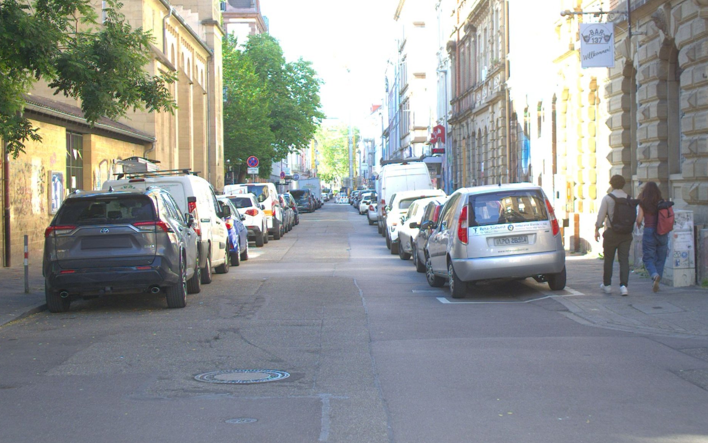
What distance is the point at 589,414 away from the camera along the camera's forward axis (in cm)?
887

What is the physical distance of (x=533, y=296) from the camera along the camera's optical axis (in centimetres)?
1912

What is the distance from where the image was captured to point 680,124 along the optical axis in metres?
21.6

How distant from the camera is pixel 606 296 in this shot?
59.2 ft

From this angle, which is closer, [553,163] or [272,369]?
[272,369]

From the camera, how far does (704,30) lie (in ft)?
63.4

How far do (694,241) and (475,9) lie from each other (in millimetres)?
38381

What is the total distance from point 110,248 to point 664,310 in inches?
280

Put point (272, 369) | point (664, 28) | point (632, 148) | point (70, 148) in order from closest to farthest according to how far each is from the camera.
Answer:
1. point (272, 369)
2. point (664, 28)
3. point (632, 148)
4. point (70, 148)

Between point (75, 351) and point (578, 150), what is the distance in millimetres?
20474

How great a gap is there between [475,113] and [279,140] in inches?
934

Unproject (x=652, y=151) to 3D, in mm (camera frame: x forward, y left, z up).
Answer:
(22941, -5220, 1218)

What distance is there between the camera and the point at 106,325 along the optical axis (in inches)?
613

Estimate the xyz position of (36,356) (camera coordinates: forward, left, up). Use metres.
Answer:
(12.63, 3.06, -1.29)

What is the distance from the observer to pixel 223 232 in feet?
76.4

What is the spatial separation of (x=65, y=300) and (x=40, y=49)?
3.67 m

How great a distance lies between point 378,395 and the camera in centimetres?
979

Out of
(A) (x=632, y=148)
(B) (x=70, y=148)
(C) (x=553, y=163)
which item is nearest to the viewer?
(A) (x=632, y=148)

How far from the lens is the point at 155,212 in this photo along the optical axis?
17.2 meters

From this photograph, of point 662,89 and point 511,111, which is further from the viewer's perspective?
point 511,111

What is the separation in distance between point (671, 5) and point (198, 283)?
879 cm

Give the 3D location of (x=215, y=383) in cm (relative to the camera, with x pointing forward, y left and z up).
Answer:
(1069, 113, -131)

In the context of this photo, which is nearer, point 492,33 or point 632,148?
point 632,148
